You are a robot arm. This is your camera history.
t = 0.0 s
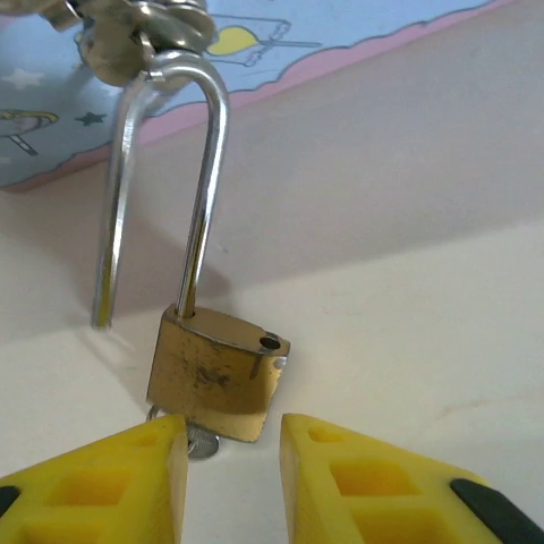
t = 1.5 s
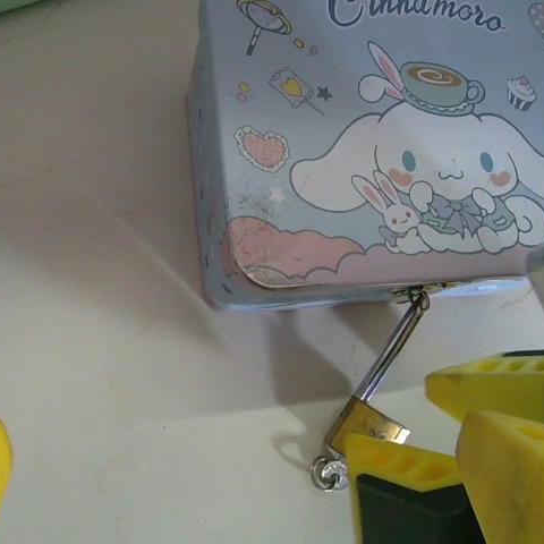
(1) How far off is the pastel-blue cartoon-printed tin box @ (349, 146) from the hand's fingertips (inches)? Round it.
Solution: 5 inches.
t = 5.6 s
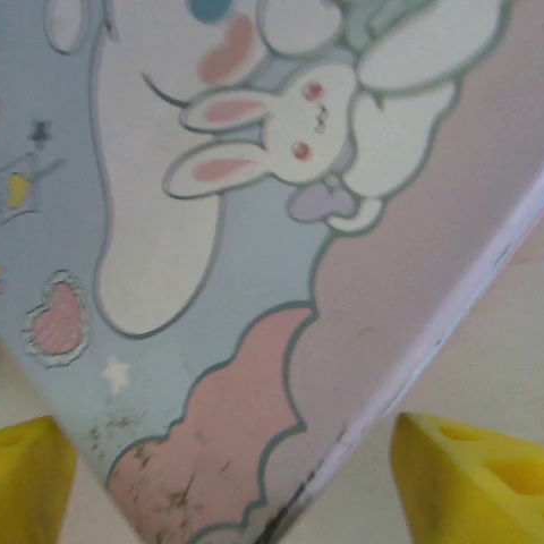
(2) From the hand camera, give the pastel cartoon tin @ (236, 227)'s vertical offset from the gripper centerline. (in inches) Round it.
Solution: Up by 2 inches.
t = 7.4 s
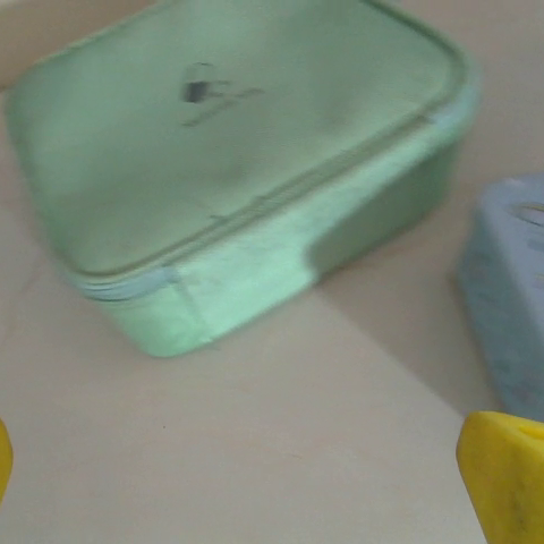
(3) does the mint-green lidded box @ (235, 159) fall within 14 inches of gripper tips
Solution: Yes.
